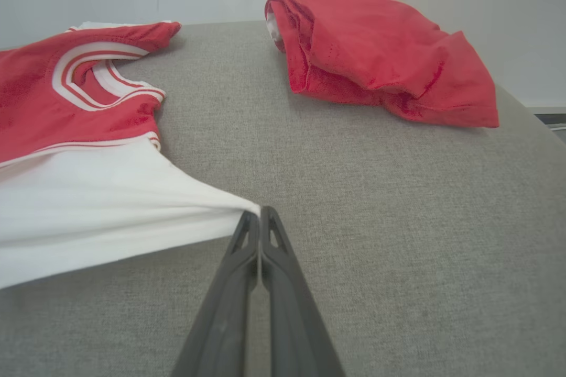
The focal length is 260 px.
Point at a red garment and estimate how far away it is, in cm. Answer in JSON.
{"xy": [374, 56], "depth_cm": 16.6}
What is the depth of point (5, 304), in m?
0.117
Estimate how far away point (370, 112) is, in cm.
19.7
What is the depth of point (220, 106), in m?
0.205
